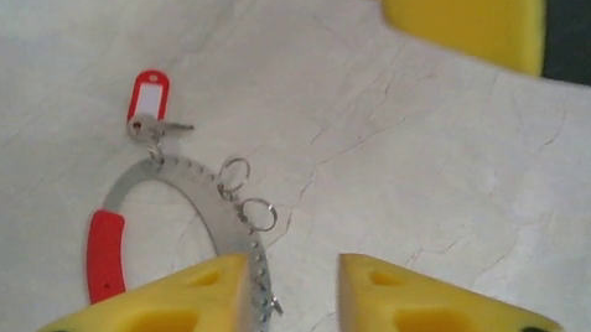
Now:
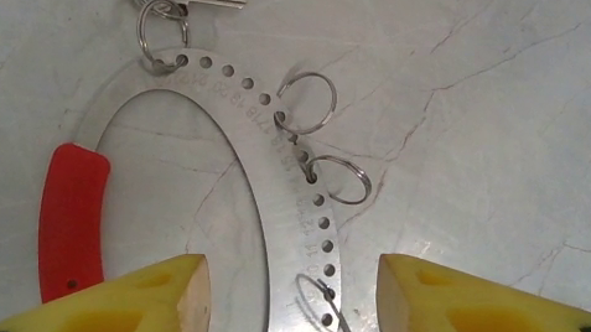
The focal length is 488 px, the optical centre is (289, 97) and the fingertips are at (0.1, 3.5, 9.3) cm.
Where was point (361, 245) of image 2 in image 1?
[280, 257]
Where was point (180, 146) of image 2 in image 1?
[164, 208]
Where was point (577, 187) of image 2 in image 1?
[423, 213]
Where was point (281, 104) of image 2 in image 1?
[221, 179]
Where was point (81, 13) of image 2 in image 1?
[103, 143]
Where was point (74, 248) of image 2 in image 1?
[107, 268]
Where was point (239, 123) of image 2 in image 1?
[197, 192]
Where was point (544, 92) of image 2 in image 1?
[389, 158]
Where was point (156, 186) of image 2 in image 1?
[152, 231]
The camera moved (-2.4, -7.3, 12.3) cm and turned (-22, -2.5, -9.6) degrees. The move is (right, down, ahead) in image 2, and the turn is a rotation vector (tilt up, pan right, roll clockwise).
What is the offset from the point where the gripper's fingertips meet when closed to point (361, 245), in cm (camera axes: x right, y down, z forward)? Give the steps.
In image 1: (280, 257)
Lens distortion: small
Corrected for the turn = (280, 257) rotated by (22, 2.5, 9.6) degrees = (291, 63)
Parallax in y = 63 − 245 = -182 px
Pixels from centre = 63 − 97 = -34 px
Depth = (focal length × move down − pixels from centre × move ahead) / parallax = (488 × (-7.3) − (-34) × 12.3) / (-182) = (-3562.4 − (-418.2)) / (-182) = -3144.2 / (-182) = 17.3 cm
Right of the camera = (x − centre x) × depth / focal length = (361 − 289) × 17.3 / 488 = 2.6 cm
Down from the camera = (y − centre y) × depth / focal length = (245 − 97) × 17.3 / 488 = 5.2 cm
Offset = (right, down, depth) − fingertips = (2.6, 5.2, 17.3) − (0.1, 3.5, 9.3) = (2.5, 1.7, 8.0) cm
Is that point where the fingertips would close? no
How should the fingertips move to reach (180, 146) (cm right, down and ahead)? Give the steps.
In image 1: (164, 208)
Lens distortion: small
Corrected for the turn = (164, 208) rotated by (22, 2.5, 9.6) degrees = (186, -2)
Parallax in y = -2 − 146 = -148 px
Pixels from centre = -2 − 97 = -99 px
Depth = (focal length × move down − pixels from centre × move ahead) / parallax = (488 × (-7.3) − (-99) × 12.3) / (-148) = (-3562.4 − (-1217.7)) / (-148) = -2344.7 / (-148) = 15.8 cm
Right of the camera = (x − centre x) × depth / focal length = (180 − 289) × 15.8 / 488 = -3.5 cm
Down from the camera = (y − centre y) × depth / focal length = (146 − 97) × 15.8 / 488 = 1.6 cm
Offset = (right, down, depth) − fingertips = (-3.5, 1.6, 15.8) − (0.1, 3.5, 9.3) = (-3.6, -1.9, 6.5) cm
Is that point where the fingertips would close? no
